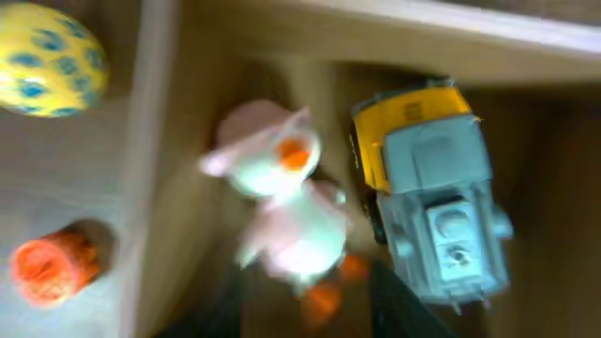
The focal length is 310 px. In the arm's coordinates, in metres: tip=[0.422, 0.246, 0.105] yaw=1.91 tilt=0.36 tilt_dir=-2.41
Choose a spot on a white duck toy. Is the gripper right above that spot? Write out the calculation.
White duck toy: at (283, 216)
Going straight down, the gripper lands at: (316, 220)
Offset right in the picture ≈ -0.017 m
Offset up in the picture ≈ 0.002 m
Picture right, in the arm's axes = (cos(yaw), sin(yaw)) = (cos(1.91), sin(1.91)) = (-0.333, 0.943)
Picture up, in the arm's axes = (-sin(yaw), cos(yaw)) = (-0.943, -0.333)
Move = offset right × picture right + offset up × picture up = -0.017 × (-0.333, 0.943) + 0.002 × (-0.943, -0.333) = (0.004, -0.017) m
Goal = tip + move = (0.422, 0.246) + (0.004, -0.017) = (0.426, 0.229) m
Length of the move = √(0.004² + (-0.017)²) = 0.017 m
Lined up (within 0.02 m)? 0.017 < 0.02, so yes
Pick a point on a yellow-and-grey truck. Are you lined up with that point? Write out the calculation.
Yellow-and-grey truck: at (437, 189)
Going straight down, the gripper lands at: (316, 220)
Offset right in the picture ≈ 0.053 m
Offset up in the picture ≈ 0.023 m
Picture right, in the arm's axes = (cos(yaw), sin(yaw)) = (cos(1.91), sin(1.91)) = (-0.333, 0.943)
Picture up, in the arm's axes = (-sin(yaw), cos(yaw)) = (-0.943, -0.333)
Move = offset right × picture right + offset up × picture up = 0.053 × (-0.333, 0.943) + 0.023 × (-0.943, -0.333) = (-0.039, 0.042) m
Goal = tip + move = (0.422, 0.246) + (-0.039, 0.042) = (0.383, 0.288) m
Length of the move = √((-0.039)² + 0.042²) = 0.057 m
Lined up (within 0.02 m)? 0.057 ≥ 0.02, so no
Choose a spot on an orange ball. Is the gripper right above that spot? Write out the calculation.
Orange ball: at (55, 266)
Going straight down, the gripper lands at: (316, 220)
Offset right in the picture ≈ -0.191 m
Offset up in the picture ≈ -0.049 m
Picture right, in the arm's axes = (cos(yaw), sin(yaw)) = (cos(1.91), sin(1.91)) = (-0.333, 0.943)
Picture up, in the arm's axes = (-sin(yaw), cos(yaw)) = (-0.943, -0.333)
Move = offset right × picture right + offset up × picture up = -0.191 × (-0.333, 0.943) + (-0.049) × (-0.943, -0.333) = (0.110, -0.164) m
Goal = tip + move = (0.422, 0.246) + (0.110, -0.164) = (0.532, 0.082) m
Length of the move = √(0.110² + (-0.164)²) = 0.197 m
Lined up (within 0.02 m)? 0.197 ≥ 0.02, so no
